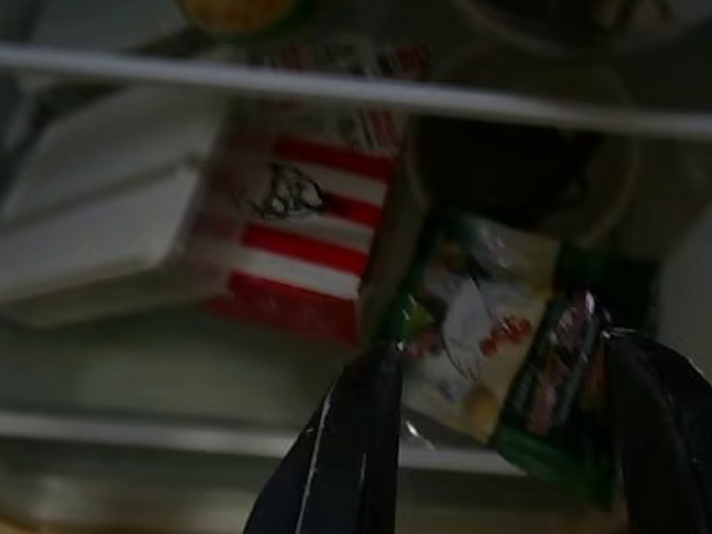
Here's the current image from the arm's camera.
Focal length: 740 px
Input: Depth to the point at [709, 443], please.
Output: 0.077 m
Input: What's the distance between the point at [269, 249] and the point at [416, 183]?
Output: 0.117 m
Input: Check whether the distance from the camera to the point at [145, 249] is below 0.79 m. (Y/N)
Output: Y
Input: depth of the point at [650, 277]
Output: 0.432 m
